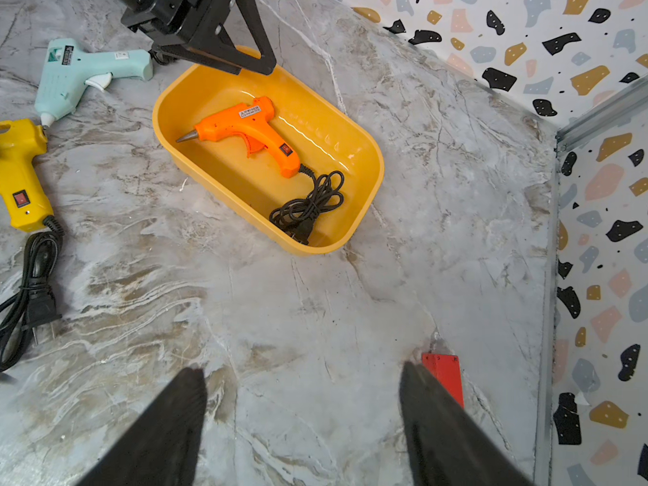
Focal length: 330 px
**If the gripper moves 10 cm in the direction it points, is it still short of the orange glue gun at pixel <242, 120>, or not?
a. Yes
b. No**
a

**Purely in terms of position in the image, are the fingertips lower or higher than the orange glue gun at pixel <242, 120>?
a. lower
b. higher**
a

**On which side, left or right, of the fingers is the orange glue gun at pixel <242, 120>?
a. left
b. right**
a

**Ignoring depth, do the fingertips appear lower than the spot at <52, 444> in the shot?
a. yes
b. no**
b

